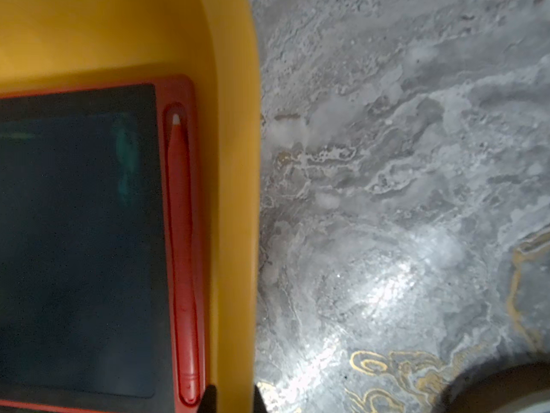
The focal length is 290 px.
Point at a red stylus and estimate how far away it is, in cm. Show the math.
Location: (176, 149)
Edges: (175, 114), (190, 405)
Apparent span = √((190 − 175)² + (405 − 114)²) = 291 px
Actual span ≈ 11.3 cm
Depth = focal length × actual span / apparent span = 290 × 11.3 / 291 = 11.3 cm
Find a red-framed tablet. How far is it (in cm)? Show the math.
Location: (20, 271)
Edges: (16, 93), (21, 407)
Apparent span = √((21 − 16)² + (407 − 93)²) = 314 px
Actual span ≈ 13.7 cm
Depth = focal length × actual span / apparent span = 290 × 13.7 / 314 = 12.7 cm
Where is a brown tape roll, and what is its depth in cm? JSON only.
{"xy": [534, 389], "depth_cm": 11.1}
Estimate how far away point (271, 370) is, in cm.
14.0
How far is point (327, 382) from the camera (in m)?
0.136
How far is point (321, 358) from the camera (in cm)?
13.5
